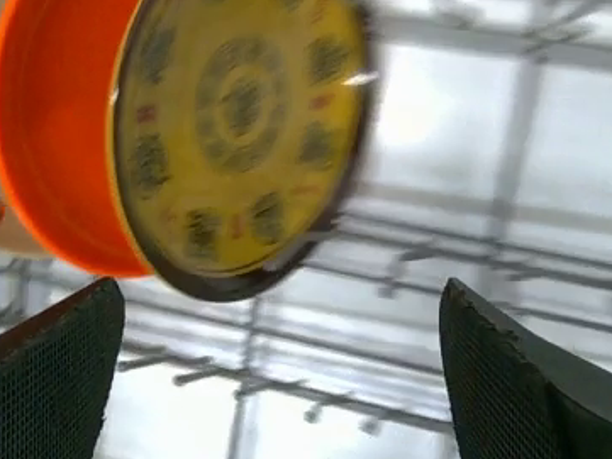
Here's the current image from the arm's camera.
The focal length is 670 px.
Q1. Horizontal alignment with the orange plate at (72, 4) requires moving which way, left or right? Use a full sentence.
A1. With the gripper as reference, the orange plate at (72, 4) sits to the left.

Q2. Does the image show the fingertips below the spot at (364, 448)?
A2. No.

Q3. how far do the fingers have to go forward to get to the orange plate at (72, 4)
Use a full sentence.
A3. Projected onto the approach axis, the distance from the fingertips to the orange plate at (72, 4) comes to 0.120 metres.

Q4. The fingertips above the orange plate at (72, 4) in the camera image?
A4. No.

